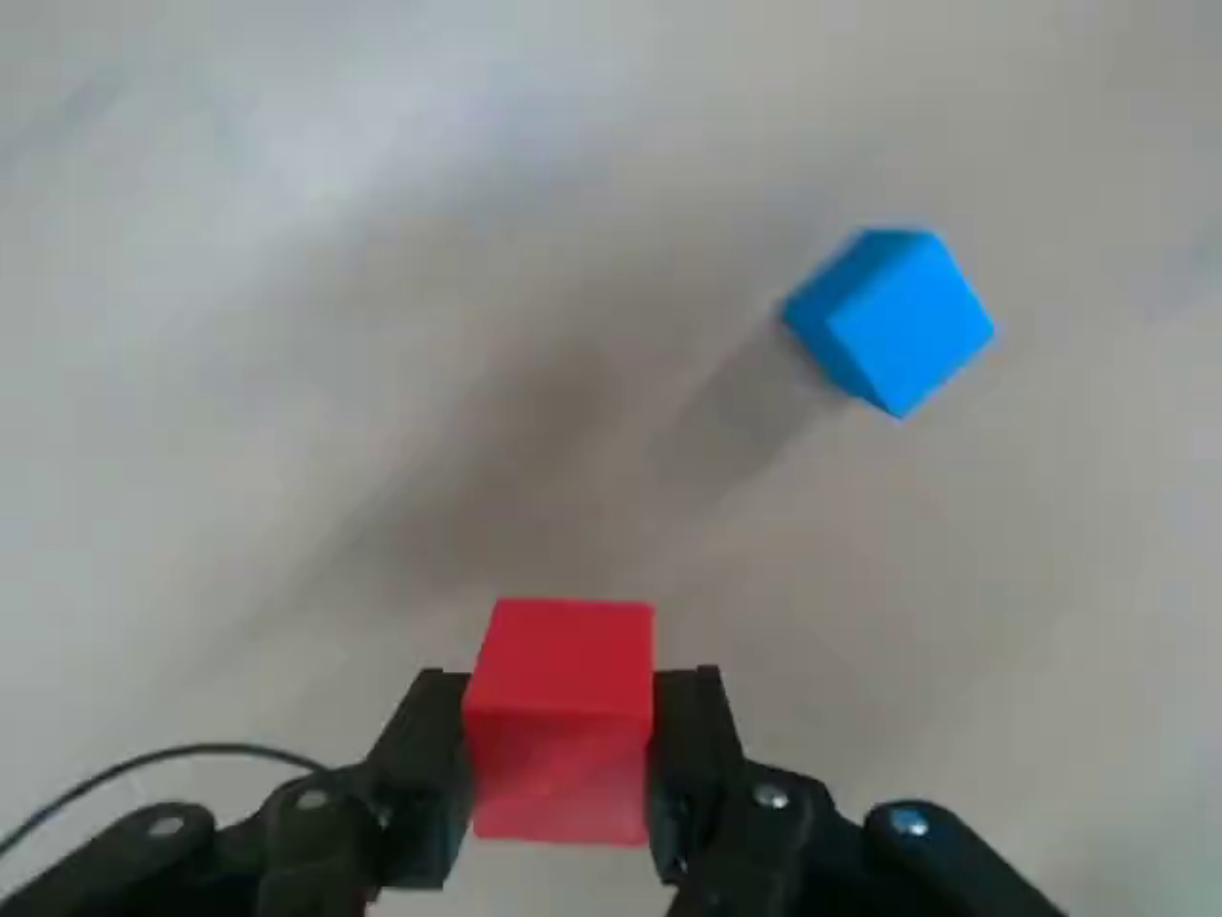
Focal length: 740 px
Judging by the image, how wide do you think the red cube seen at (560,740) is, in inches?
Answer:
That'd be about 1.2 in.
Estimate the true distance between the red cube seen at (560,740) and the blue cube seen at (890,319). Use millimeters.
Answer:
Somewhere around 133 mm.
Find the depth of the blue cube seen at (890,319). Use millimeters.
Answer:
Its depth is about 189 mm.
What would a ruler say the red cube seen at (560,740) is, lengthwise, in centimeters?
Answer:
Somewhere around 4.3 cm.
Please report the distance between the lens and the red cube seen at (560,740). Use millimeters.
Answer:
I'd estimate 120 mm.
